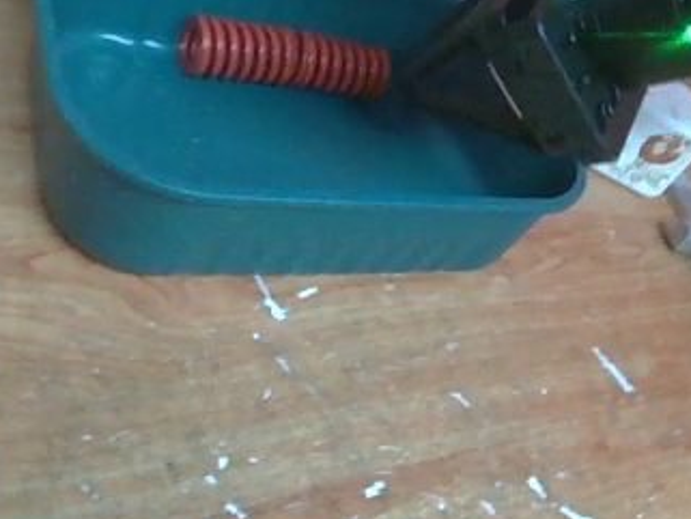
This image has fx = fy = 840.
[INFO] L/R of the tray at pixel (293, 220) w.r.t. gripper: left
[INFO] depth to the tray: 305 millimeters
[INFO] sideways offset of the spring from fingertips: left: 49 millimeters
[INFO] the spring forward offset from the gripper tips along the tool axis: 320 millimeters
